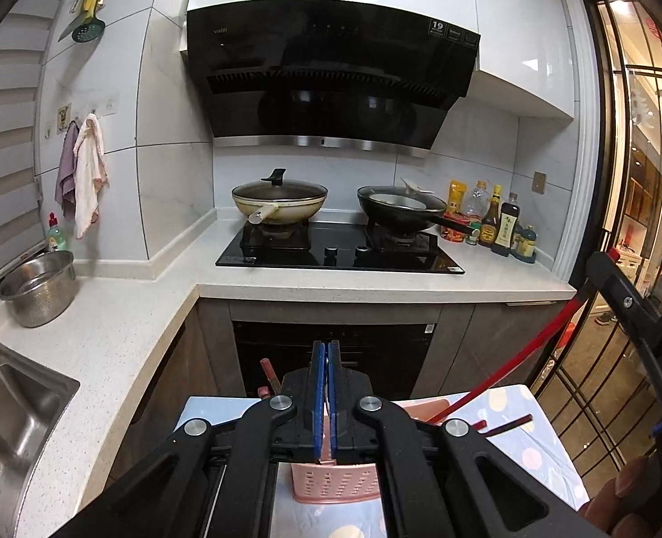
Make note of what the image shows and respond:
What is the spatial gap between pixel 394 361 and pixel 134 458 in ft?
2.477

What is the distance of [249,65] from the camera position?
63.9cm

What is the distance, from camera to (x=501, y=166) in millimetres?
1136

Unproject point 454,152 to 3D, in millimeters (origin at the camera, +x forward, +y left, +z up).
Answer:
(1104, -571, 542)

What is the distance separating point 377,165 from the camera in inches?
44.02

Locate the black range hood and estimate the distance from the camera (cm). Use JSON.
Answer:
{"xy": [329, 71], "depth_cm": 69.3}

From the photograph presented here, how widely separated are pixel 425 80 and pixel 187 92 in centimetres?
76.9

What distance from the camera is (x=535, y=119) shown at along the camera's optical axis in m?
0.897

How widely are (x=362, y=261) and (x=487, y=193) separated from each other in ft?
2.498

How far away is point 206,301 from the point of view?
26.66 inches

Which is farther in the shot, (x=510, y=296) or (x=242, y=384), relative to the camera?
(x=242, y=384)

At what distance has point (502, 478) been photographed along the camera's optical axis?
4.3 centimetres

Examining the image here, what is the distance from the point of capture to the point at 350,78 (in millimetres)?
739

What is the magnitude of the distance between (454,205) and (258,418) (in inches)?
51.05

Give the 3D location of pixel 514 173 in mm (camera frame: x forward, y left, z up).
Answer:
(1140, -947, 501)

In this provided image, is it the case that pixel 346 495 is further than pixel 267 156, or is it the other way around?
pixel 267 156

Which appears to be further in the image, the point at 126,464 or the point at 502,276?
the point at 502,276

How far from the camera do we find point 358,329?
2.481 feet
